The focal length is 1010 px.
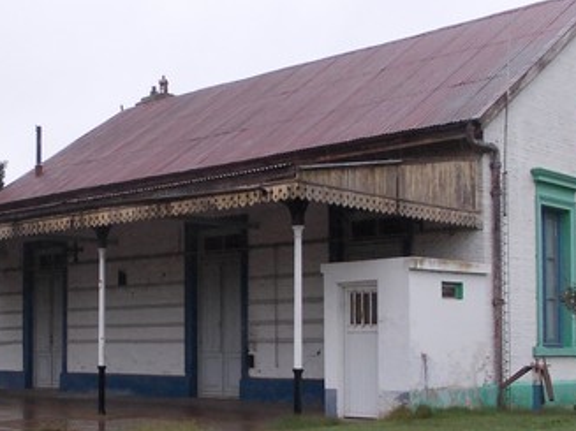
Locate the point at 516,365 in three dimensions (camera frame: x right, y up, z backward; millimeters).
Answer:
(3396, -2252, -15458)

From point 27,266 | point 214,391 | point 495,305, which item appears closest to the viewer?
point 495,305

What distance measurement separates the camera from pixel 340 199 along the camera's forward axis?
12.8 metres

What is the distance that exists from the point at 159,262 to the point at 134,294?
0.92 metres

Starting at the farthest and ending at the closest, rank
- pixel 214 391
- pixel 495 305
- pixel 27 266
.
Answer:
pixel 27 266 > pixel 214 391 > pixel 495 305

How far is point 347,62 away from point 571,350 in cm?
750

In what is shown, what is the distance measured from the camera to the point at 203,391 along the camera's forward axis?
60.3ft

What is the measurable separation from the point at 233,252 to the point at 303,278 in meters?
1.62

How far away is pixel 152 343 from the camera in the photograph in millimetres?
19102

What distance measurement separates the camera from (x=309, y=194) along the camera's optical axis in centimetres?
1230

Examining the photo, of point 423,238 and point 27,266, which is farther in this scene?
point 27,266

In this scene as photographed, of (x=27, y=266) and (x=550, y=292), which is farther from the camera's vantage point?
(x=27, y=266)

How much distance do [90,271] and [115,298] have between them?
99cm

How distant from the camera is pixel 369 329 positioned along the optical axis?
1400 cm

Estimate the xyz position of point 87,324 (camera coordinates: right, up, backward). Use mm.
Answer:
(-4140, -2244, -20455)

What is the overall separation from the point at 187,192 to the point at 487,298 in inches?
189

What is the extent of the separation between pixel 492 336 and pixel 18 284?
37.4 ft

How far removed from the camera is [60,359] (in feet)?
69.5

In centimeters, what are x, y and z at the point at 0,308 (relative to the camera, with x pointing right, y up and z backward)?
(-658, -211, -2249)

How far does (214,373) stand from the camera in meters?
18.2

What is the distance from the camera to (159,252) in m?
19.1

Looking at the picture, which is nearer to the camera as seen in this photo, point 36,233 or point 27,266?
point 36,233

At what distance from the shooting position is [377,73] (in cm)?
1921
